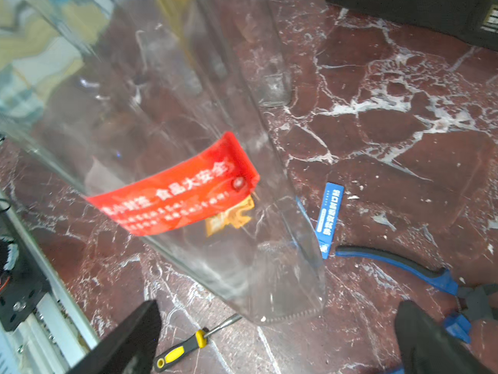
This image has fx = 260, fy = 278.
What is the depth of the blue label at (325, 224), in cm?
28.4
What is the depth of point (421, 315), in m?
0.082
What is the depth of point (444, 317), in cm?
24.3
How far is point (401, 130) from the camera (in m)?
0.313
